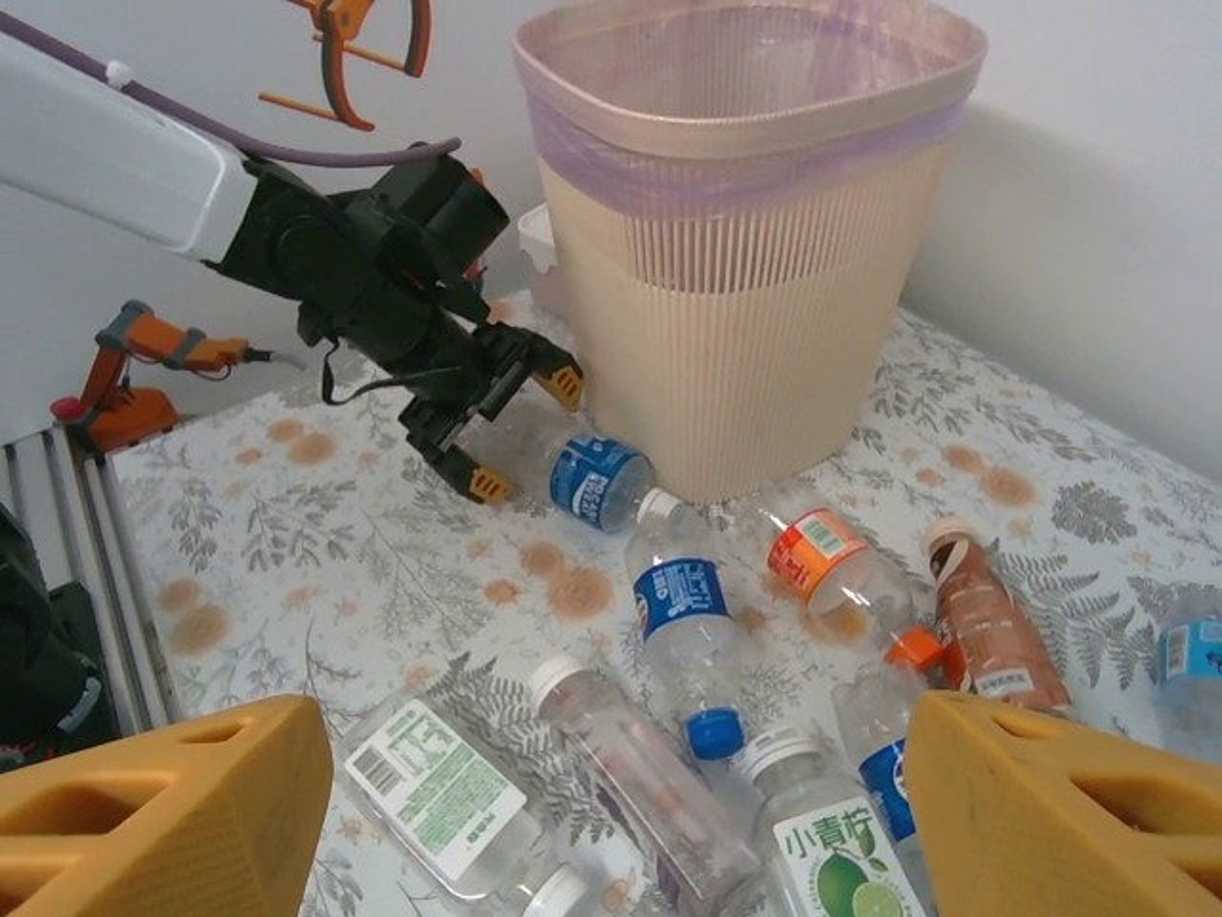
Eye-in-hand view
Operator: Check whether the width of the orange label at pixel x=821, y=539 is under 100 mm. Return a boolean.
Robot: true
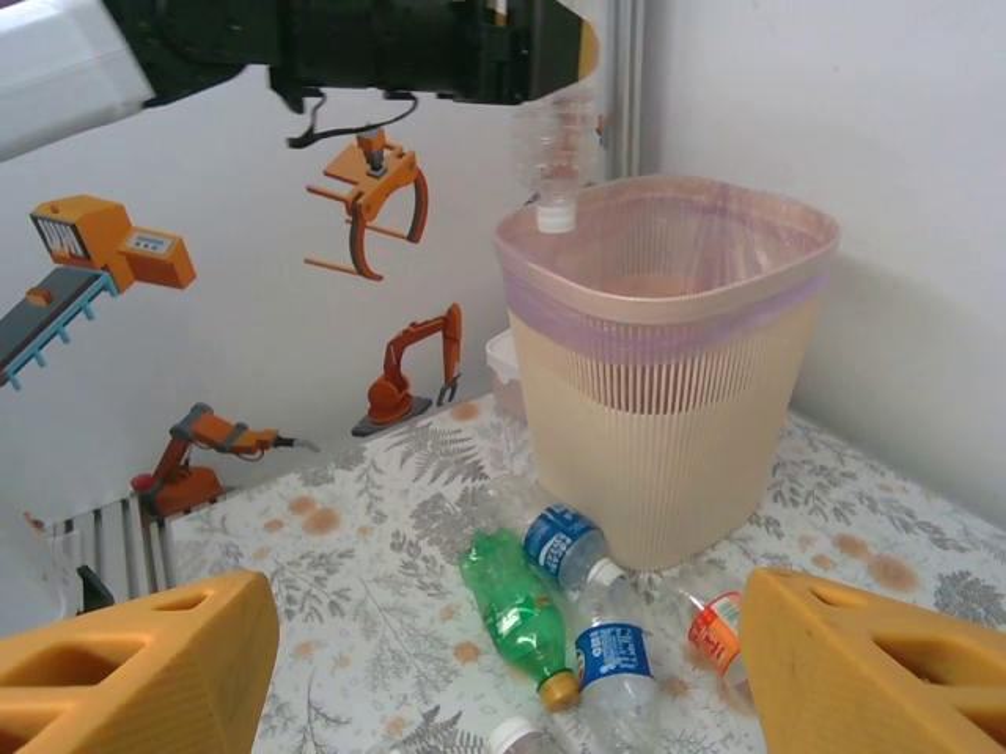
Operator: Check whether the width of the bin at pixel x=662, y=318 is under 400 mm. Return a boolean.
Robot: true
